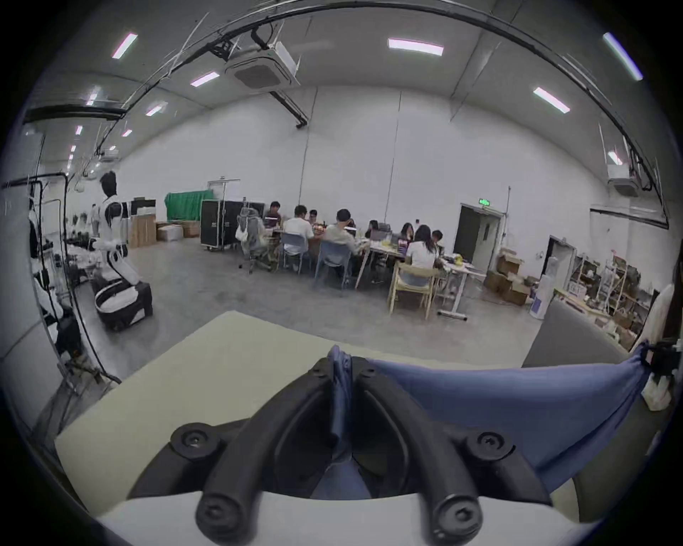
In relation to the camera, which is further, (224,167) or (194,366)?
(224,167)

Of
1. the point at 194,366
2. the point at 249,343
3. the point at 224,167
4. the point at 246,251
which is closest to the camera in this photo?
the point at 194,366

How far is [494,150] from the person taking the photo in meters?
3.754

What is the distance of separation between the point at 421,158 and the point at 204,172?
6.795 m

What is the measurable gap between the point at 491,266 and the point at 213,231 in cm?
736.4

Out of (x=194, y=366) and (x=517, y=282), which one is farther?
(x=517, y=282)

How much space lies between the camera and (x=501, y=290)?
4.204 metres

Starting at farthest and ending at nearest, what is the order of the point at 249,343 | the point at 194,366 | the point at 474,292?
1. the point at 474,292
2. the point at 249,343
3. the point at 194,366

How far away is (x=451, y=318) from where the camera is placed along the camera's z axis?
9.105 ft

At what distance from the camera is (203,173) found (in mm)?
5328

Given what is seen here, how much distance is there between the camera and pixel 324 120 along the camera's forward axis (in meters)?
4.336

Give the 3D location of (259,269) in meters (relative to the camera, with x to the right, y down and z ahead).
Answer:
(-1.605, -0.080, 3.730)

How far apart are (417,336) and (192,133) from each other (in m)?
9.094

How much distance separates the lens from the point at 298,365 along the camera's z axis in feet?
2.871

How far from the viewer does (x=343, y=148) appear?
4499 millimetres

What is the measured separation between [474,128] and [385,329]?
5.671 meters

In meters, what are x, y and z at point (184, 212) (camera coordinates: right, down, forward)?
(-5.554, -2.195, 5.530)

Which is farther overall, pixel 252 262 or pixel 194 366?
pixel 252 262

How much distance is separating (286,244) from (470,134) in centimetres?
536.3

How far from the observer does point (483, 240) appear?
4.779m

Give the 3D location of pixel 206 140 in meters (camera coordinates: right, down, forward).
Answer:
(-4.673, -4.610, 4.960)

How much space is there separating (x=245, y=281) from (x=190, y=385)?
8.802 feet

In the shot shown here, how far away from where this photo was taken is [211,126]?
4.762 m
